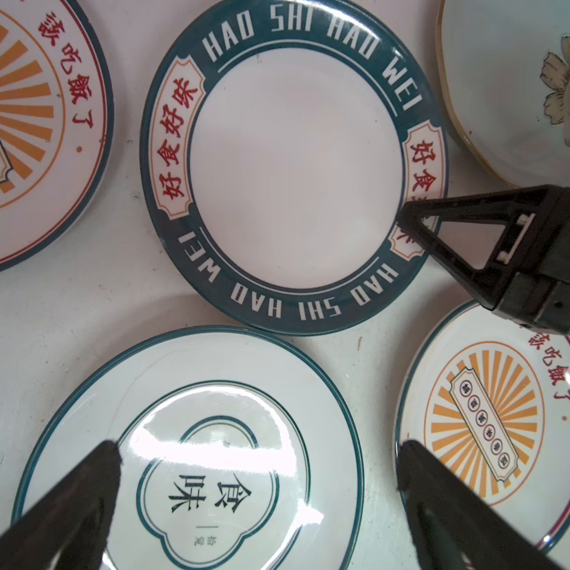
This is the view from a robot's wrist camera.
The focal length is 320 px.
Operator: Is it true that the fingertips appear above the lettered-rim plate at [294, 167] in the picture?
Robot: No.
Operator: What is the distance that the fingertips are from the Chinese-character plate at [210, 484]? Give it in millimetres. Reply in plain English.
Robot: The Chinese-character plate at [210, 484] sits 127 millimetres from the gripper's fingertips.
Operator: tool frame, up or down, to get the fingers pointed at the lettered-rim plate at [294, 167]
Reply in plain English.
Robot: For pointing at the lettered-rim plate at [294, 167], the required vertical shift in the gripper frame is up.
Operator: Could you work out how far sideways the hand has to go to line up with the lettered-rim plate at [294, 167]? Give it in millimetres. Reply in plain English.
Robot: For the fingers to line up with the lettered-rim plate at [294, 167], the hand should shift 25 millimetres right.
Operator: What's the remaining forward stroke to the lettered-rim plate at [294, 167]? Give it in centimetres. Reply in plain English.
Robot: To be level with the lettered-rim plate at [294, 167], the gripper must still advance 16.8 centimetres.
